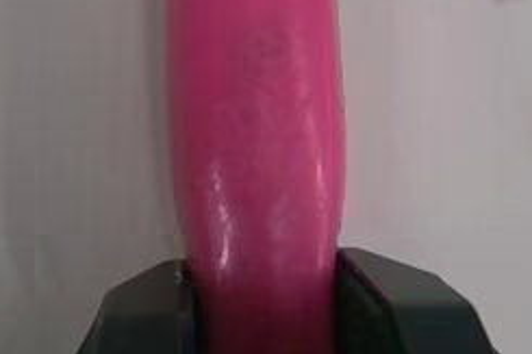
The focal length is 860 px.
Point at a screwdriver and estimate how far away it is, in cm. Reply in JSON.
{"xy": [246, 5], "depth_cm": 9.3}
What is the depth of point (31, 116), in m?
0.117
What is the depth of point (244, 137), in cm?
9.0
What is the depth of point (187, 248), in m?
0.094
